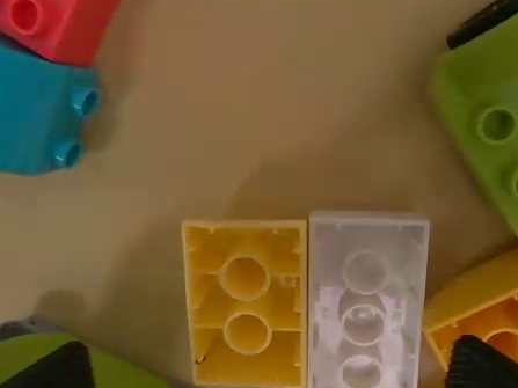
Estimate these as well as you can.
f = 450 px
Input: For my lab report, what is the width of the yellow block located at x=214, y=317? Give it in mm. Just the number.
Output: 32
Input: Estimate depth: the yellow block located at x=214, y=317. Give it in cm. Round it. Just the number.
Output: 13
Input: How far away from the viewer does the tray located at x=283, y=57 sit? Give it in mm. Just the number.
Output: 129
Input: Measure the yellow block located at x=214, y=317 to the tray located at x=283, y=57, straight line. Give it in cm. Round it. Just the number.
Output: 8
